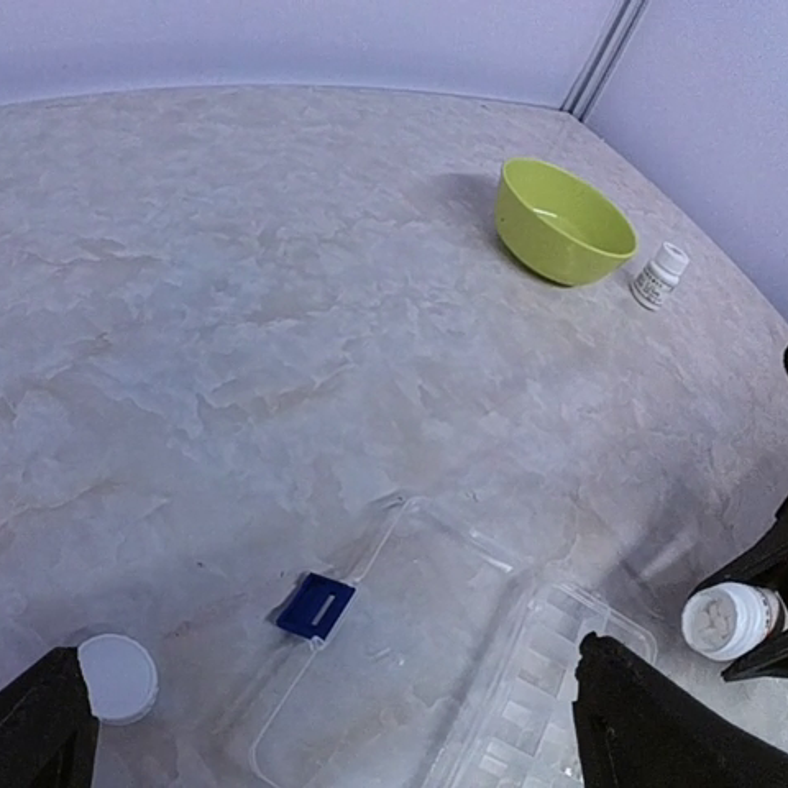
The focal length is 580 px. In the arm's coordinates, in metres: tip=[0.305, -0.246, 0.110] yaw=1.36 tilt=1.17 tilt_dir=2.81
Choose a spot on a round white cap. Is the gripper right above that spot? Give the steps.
Round white cap: at (120, 677)
Going straight down, the gripper lands at: (250, 737)
Gap right in the image ≈ -0.045 m
Gap up in the image ≈ 0.014 m
Image right, in the arm's axes = (cos(yaw), sin(yaw)) = (cos(1.36), sin(1.36)) = (0.209, 0.978)
Image up, in the arm's axes = (-sin(yaw), cos(yaw)) = (-0.978, 0.209)
Move = gap right · image right + gap up · image up = -0.045 · (0.209, 0.978) + 0.014 · (-0.978, 0.209) = (-0.023, -0.041) m
Target = tip + move = (0.305, -0.246) + (-0.023, -0.041) = (0.282, -0.287) m
Length of the move = √((-0.023)² + (-0.041)²) = 0.047 m
Lined up (within 0.02 m)? 0.047 ≥ 0.02, so no
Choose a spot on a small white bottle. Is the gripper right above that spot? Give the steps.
Small white bottle: at (664, 270)
Going straight down, the gripper lands at: (250, 737)
Gap right in the image ≈ 0.288 m
Gap up in the image ≈ 0.299 m
Image right, in the arm's axes = (cos(yaw), sin(yaw)) = (cos(1.36), sin(1.36)) = (0.209, 0.978)
Image up, in the arm's axes = (-sin(yaw), cos(yaw)) = (-0.978, 0.209)
Move = gap right · image right + gap up · image up = 0.288 · (0.209, 0.978) + 0.299 · (-0.978, 0.209) = (-0.232, 0.344) m
Target = tip + move = (0.305, -0.246) + (-0.232, 0.344) = (0.073, 0.098) m
Length of the move = √((-0.232)² + 0.344²) = 0.415 m
Lined up (within 0.02 m)? 0.415 ≥ 0.02, so no
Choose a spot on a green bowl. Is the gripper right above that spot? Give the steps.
Green bowl: at (580, 222)
Going straight down, the gripper lands at: (250, 737)
Gap right in the image ≈ 0.227 m
Gap up in the image ≈ 0.344 m
Image right, in the arm's axes = (cos(yaw), sin(yaw)) = (cos(1.36), sin(1.36)) = (0.209, 0.978)
Image up, in the arm's axes = (-sin(yaw), cos(yaw)) = (-0.978, 0.209)
Move = gap right · image right + gap up · image up = 0.227 · (0.209, 0.978) + 0.344 · (-0.978, 0.209) = (-0.289, 0.294) m
Target = tip + move = (0.305, -0.246) + (-0.289, 0.294) = (0.016, 0.048) m
Length of the move = √((-0.289)² + 0.294²) = 0.412 m
Lined up (within 0.02 m)? 0.412 ≥ 0.02, so no
